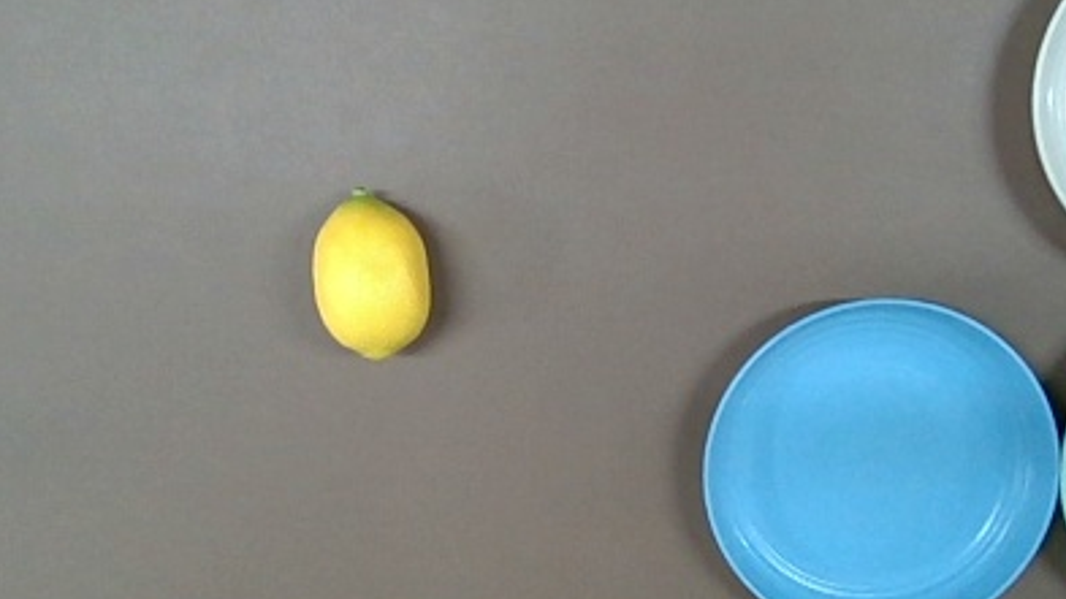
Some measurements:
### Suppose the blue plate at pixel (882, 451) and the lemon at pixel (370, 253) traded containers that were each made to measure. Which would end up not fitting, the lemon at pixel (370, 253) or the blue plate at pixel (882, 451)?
The blue plate.

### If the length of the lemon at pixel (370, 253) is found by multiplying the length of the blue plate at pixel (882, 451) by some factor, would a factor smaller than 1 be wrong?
No.

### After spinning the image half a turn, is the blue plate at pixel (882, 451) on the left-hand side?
Yes.

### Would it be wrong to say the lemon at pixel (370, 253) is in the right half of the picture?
Yes.

